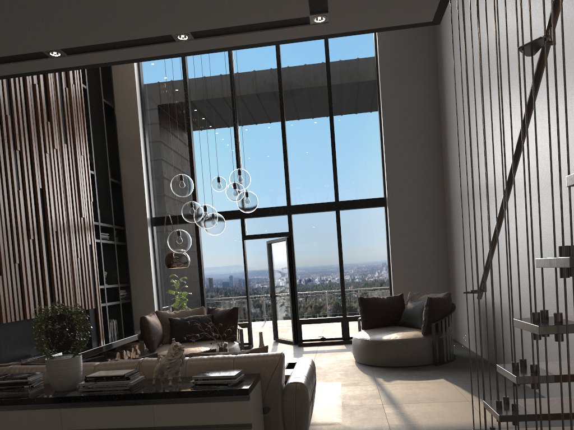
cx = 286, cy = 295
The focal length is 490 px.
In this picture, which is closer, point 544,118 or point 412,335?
point 544,118

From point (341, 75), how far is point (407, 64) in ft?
3.69

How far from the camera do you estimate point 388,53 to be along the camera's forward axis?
325 inches

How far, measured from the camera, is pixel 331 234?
8795mm

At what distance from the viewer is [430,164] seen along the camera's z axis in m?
8.27

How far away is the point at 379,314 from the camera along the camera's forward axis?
732 cm

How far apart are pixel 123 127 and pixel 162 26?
691cm

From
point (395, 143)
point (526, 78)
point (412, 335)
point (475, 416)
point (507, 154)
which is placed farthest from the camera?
point (395, 143)

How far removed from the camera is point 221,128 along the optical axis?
351 inches

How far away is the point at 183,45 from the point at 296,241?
20.3 feet

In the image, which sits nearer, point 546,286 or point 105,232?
point 546,286

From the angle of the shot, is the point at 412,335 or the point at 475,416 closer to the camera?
the point at 475,416

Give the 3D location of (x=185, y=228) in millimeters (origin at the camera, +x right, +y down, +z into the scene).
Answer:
(-1884, -1225, 9085)

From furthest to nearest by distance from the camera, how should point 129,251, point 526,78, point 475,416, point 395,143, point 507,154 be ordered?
point 129,251, point 395,143, point 507,154, point 526,78, point 475,416

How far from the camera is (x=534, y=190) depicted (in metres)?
4.52

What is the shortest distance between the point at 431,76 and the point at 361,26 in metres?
6.27

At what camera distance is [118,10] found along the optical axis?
7.68 ft

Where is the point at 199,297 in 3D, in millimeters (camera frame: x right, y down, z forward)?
(-1632, 52, 9128)

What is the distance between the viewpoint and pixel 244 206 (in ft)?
17.3

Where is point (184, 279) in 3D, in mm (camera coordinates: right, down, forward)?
(-1916, -282, 9141)

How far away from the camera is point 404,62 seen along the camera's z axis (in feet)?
27.0

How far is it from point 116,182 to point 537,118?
6.82m

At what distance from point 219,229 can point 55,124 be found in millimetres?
3253
